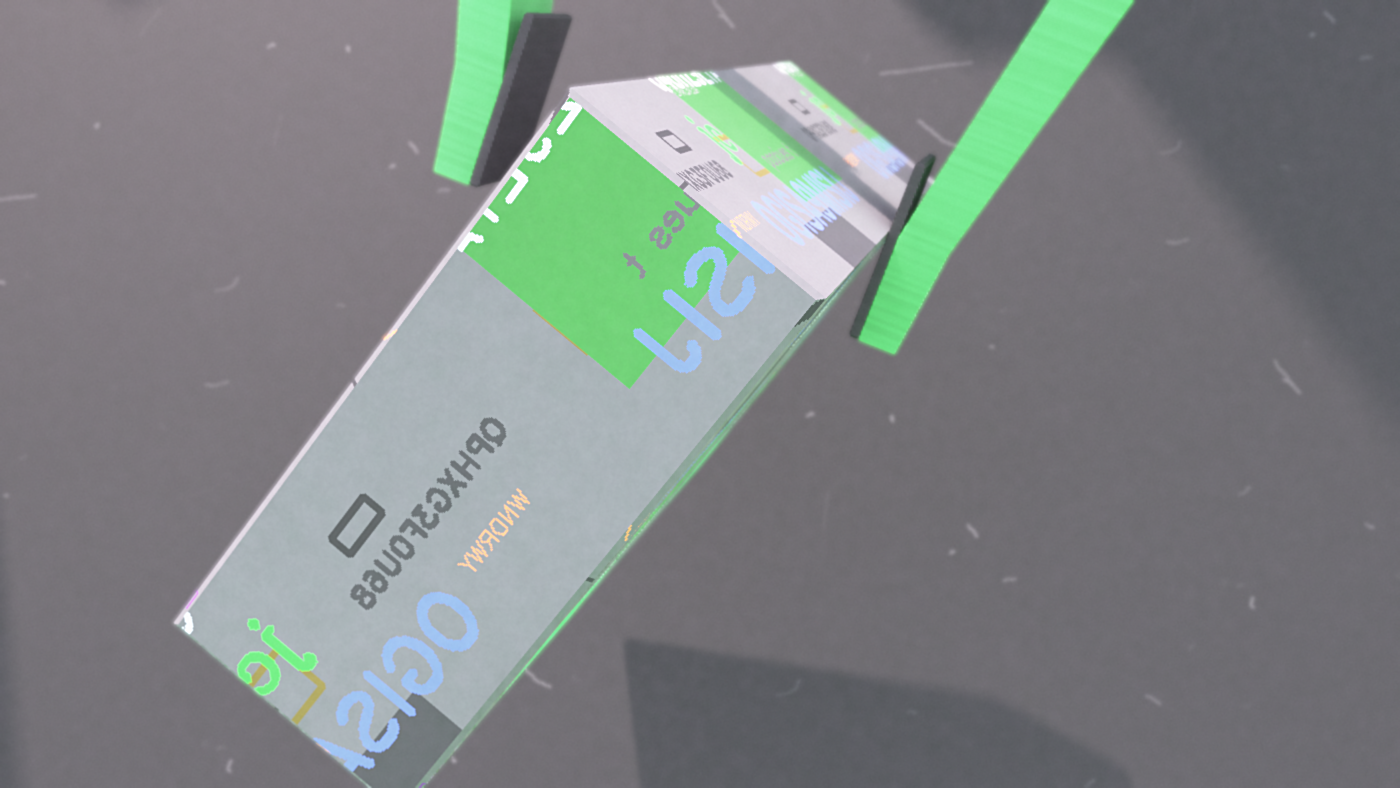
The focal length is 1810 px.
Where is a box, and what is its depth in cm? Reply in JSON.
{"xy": [544, 403], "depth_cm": 22.0}
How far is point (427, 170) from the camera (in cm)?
45.3
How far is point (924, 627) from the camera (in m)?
0.419
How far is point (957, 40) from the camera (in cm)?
46.5
